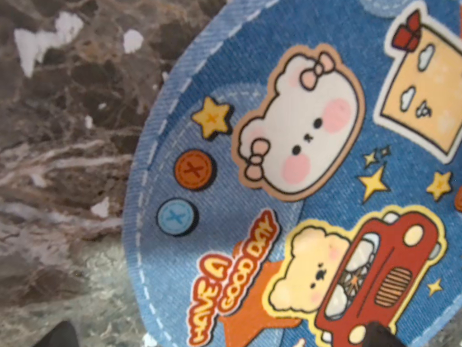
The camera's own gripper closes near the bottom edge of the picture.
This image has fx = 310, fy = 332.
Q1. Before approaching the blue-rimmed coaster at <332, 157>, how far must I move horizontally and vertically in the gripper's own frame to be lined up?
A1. 4.3 centimetres right, then 3.8 centimetres up

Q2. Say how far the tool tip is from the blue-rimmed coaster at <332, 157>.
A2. approx. 7.2 centimetres

